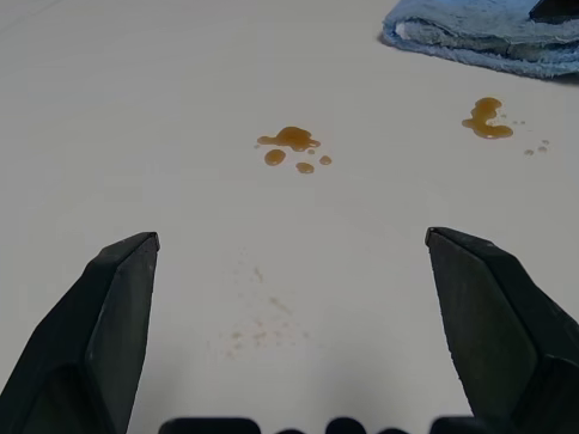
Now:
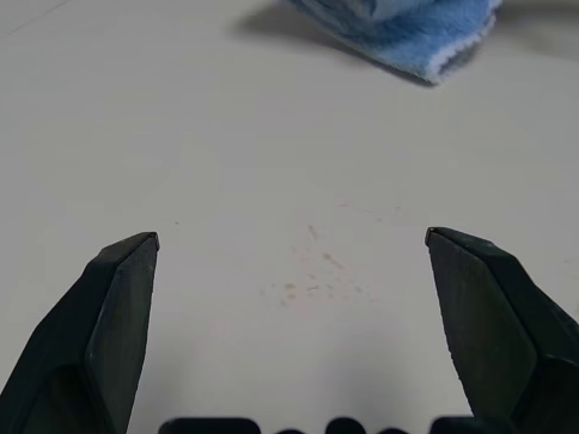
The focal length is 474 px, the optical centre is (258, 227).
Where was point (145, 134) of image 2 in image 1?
[91, 170]
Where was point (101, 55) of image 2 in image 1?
[44, 88]
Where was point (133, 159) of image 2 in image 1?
[79, 197]
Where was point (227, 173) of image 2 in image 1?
[177, 209]
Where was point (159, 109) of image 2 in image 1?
[106, 143]
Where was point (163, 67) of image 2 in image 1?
[109, 100]
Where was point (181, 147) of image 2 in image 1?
[129, 183]
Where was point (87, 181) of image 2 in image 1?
[31, 221]
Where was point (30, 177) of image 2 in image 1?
out of view
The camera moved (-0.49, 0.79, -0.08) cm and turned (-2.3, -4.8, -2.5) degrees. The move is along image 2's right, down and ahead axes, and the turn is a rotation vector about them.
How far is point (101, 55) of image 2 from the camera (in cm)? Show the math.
Match in image 1: (44, 88)
Lens distortion: small
Without the rotation = (44, 88) rotated by (2.3, 4.8, 2.5) degrees = (94, 64)
Disparity in y = 64 - 55 = 9 px, too small to triangulate
Depth ≈ 37.4 cm
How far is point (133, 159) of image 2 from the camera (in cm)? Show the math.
Match in image 1: (79, 197)
Lens distortion: small
Without the rotation = (79, 197) rotated by (2.3, 4.8, 2.5) degrees = (124, 172)
Disparity in y = 172 - 159 = 13 px
Pixels from centre = 172 - 227 = -55 px
Depth = (focal length · move down - pixels from centre · move ahead) / disparity = (474 · 0.79 - (-55) · (-0.08)) / 13 = (374.46 - 4.4) / 13 = 370.06 / 13 = 28.5 cm
